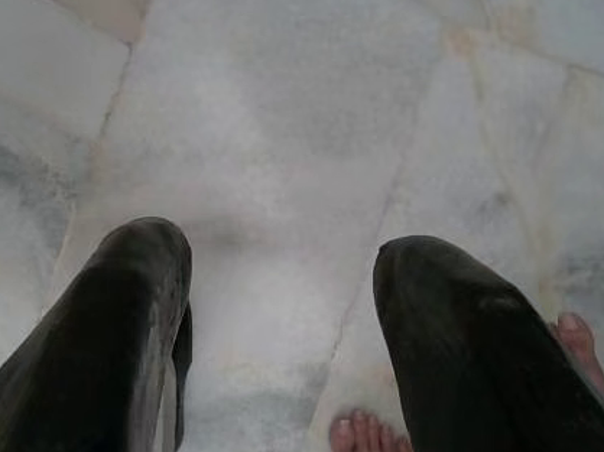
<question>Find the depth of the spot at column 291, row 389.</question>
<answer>around 65.6 cm</answer>
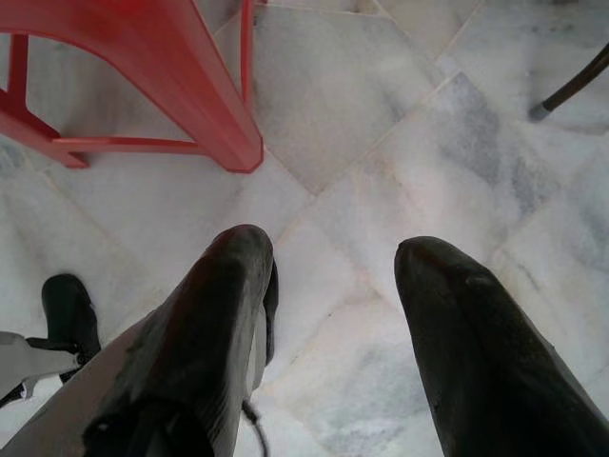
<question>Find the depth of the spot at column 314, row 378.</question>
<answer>around 64.6 cm</answer>
